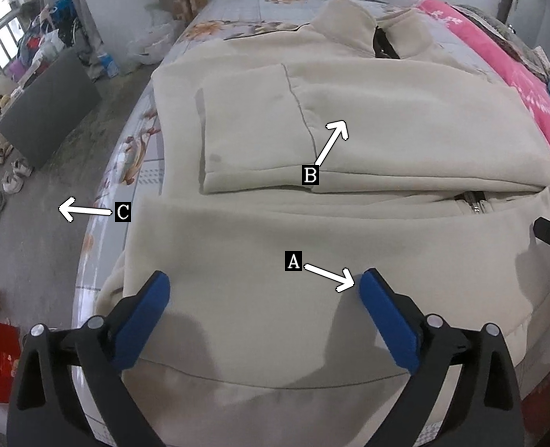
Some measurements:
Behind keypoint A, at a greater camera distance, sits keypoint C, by 57.2 centimeters.
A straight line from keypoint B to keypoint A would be 10.1 centimeters long.
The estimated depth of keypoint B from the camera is 14.5 centimeters.
